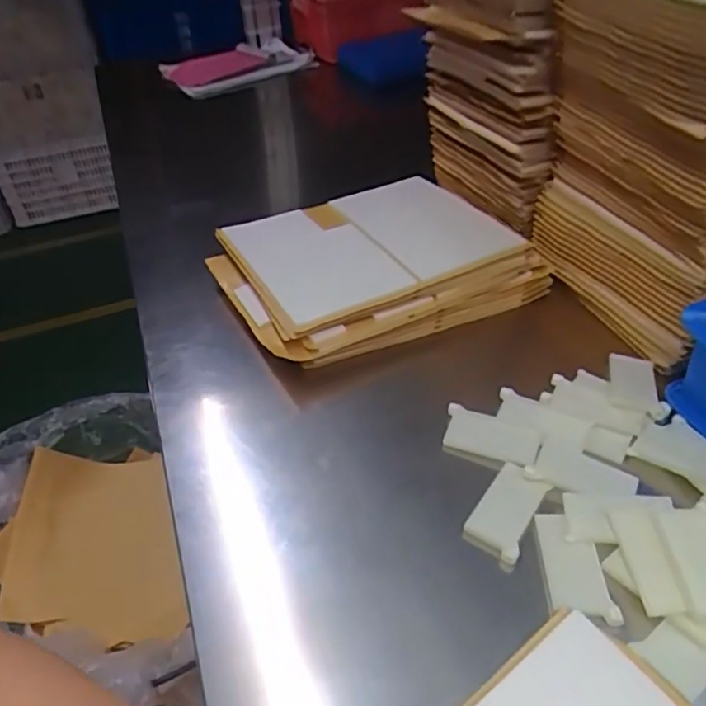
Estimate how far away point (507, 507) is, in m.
0.436
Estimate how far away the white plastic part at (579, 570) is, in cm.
40.4
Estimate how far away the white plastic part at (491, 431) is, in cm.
48.5
